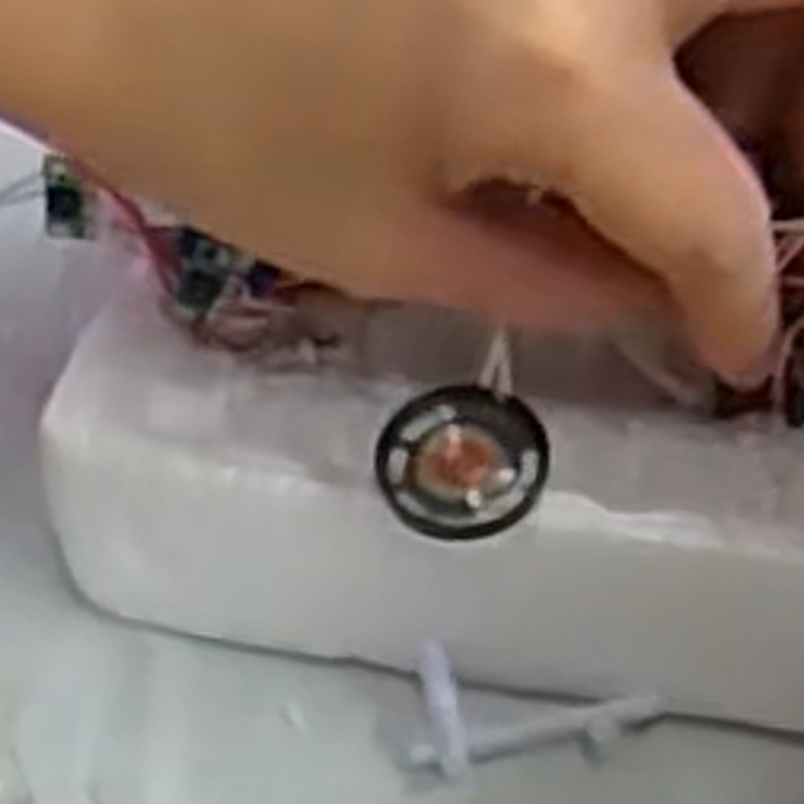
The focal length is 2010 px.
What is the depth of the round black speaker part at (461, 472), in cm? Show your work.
Endpoints: (372, 462), (550, 462)
Actual size ≈ 2.7 cm
Apparent size = 550 - 372 = 178 px
Depth = focal length * actual size / apparent size = 2010 * 2.7 / 178 = 30.5 cm
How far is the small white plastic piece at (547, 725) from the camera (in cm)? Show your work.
Endpoints: (419, 657), (663, 714)
Actual size ≈ 4.0 cm
Apparent size = sqrt((663 - 419)^2 + (714 - 657)^2) = 251 px
Depth = focal length * actual size / apparent size = 2010 * 4.0 / 251 = 32.0 cm
